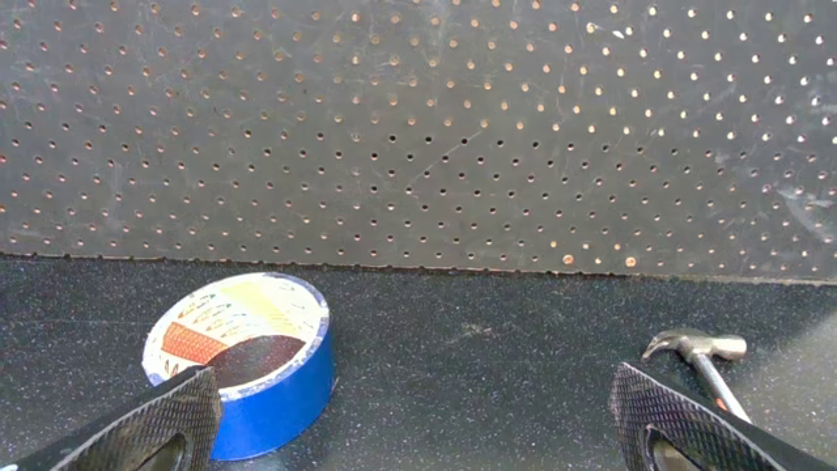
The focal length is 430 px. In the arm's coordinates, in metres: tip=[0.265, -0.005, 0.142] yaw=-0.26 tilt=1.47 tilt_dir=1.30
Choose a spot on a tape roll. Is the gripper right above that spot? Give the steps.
Tape roll: pixel (242, 360)
Spot straight below the gripper: below the picture
Error right in the picture ≈ -0.104 m
Error up in the picture ≈ 0.110 m
Picture right, in the arm's axes = (cos(yaw), sin(yaw)) = (cos(-0.26), sin(-0.26)) = (0.966, -0.257)
Picture up, in the arm's axes = (-sin(yaw), cos(yaw)) = (0.257, 0.966)
Move = error right × picture right + error up × picture up = -0.104 × (0.966, -0.257) + 0.110 × (0.257, 0.966) = (-0.072, 0.133) m
New position = tip + move = (0.265, -0.005) + (-0.072, 0.133) = (0.193, 0.128) m
Distance to move = √((-0.072)² + 0.133²) = 0.151 m
Lined up (within 0.02 m)? 0.151 ≥ 0.02, so no
